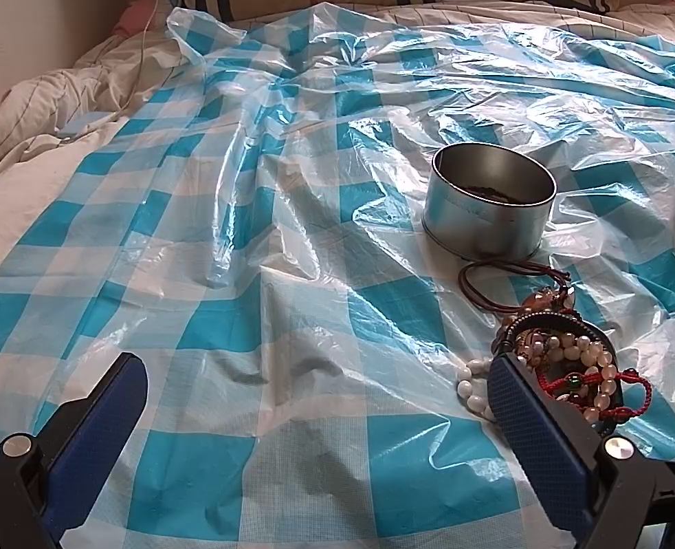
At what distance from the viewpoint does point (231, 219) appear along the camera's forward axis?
0.34 metres

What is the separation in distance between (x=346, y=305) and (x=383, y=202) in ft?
0.36

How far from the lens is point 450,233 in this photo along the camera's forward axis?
29.0 centimetres

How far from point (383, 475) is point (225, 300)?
6.61 inches

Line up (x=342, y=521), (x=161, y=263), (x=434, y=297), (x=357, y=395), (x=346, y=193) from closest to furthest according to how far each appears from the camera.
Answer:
(x=342, y=521), (x=357, y=395), (x=434, y=297), (x=161, y=263), (x=346, y=193)

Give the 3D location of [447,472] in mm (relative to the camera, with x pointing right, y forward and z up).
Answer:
(44, 153, -79)

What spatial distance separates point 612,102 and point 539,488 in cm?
55.7

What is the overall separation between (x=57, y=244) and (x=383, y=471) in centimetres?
29.7

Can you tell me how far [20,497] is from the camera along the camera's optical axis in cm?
4.8

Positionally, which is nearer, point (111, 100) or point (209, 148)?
point (209, 148)

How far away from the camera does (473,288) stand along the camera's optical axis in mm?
264

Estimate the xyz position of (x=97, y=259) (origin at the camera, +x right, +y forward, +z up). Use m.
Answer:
(-0.181, 0.283, 0.008)

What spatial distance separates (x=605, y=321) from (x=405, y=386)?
0.15 m

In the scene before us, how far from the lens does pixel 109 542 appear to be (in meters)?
0.14

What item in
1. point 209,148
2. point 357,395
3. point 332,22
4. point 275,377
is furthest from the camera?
point 332,22

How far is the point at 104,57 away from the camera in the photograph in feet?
2.47

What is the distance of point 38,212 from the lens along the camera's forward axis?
32.0 cm

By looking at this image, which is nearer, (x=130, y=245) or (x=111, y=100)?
(x=130, y=245)

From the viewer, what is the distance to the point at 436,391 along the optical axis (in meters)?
0.20

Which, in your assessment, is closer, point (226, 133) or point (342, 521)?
point (342, 521)

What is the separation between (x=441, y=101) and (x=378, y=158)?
5.52 inches

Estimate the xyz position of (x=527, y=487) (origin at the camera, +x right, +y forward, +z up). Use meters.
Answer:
(0.076, 0.141, -0.086)

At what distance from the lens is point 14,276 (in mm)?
263
